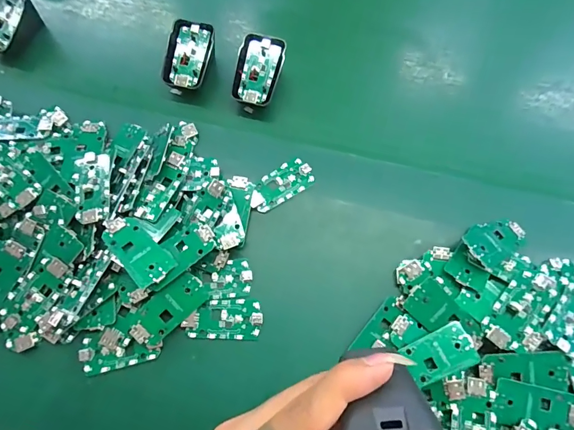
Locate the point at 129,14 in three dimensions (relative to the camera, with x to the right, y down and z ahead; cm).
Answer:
(-18.5, -23.5, 44.8)

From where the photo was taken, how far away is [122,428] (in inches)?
11.75

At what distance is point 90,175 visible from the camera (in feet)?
1.07

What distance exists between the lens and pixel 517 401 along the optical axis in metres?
0.28

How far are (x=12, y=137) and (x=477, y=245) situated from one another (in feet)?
1.36

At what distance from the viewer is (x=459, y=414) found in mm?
280

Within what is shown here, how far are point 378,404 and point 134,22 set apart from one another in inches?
18.48

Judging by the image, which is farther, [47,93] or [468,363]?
[47,93]

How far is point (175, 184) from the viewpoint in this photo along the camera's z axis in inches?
12.95

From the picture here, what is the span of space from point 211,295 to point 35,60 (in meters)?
0.35

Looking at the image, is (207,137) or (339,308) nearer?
(339,308)

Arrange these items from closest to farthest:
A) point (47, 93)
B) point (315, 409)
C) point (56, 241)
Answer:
point (315, 409) → point (56, 241) → point (47, 93)

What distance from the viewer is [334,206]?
345mm

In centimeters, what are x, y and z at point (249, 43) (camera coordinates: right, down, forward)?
(-3.7, -17.1, 38.1)

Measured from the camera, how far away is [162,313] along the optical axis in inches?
11.99

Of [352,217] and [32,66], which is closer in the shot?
[352,217]

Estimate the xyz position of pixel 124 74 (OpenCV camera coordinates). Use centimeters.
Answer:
(-18.2, -15.8, 42.9)

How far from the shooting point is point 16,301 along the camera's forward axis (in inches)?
11.95

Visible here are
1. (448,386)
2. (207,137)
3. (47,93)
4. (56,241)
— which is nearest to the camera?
(448,386)

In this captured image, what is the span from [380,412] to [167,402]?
0.685 ft

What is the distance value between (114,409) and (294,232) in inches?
7.90

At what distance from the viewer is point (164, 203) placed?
32.3 cm

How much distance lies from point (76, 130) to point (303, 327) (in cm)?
27.4
